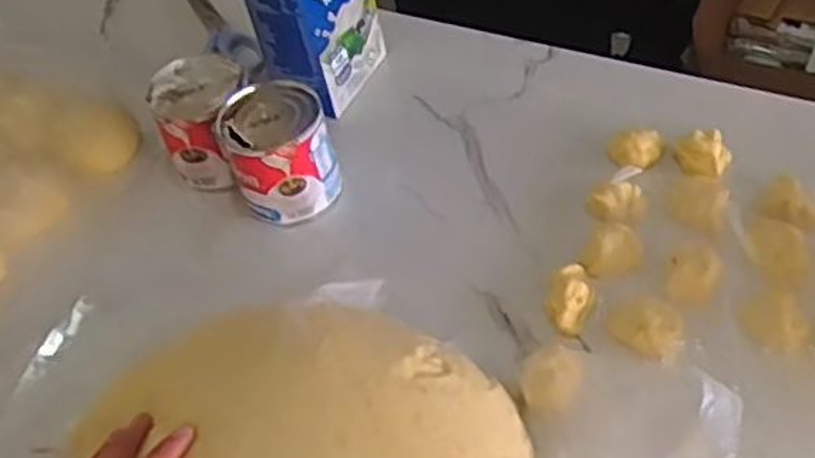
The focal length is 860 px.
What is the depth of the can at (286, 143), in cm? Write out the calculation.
Endpoints: (256, 83), (303, 221)
Physical size ≈ 10.6 cm
Apparent size = √((303 − 256)² + (221 − 83)²) = 146 px
Distance from the camera = focal length × physical size ÷ apparent size = 860 × 10.6 ÷ 146 = 62.4 cm
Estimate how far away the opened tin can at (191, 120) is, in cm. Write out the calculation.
Endpoints: (202, 53), (201, 191)
Physical size ≈ 10.2 cm
Apparent size = √((202 − 201)² + (191 − 53)²) = 138 px
Distance from the camera = focal length × physical size ÷ apparent size = 860 × 10.2 ÷ 138 = 63.6 cm
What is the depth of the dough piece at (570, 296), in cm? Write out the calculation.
Endpoints: (579, 264), (563, 334)
Physical size ≈ 4.6 cm
Apparent size = √((579 − 563)² + (334 − 264)²) = 72 px
Distance from the camera = focal length × physical size ÷ apparent size = 860 × 4.6 ÷ 72 = 54.9 cm
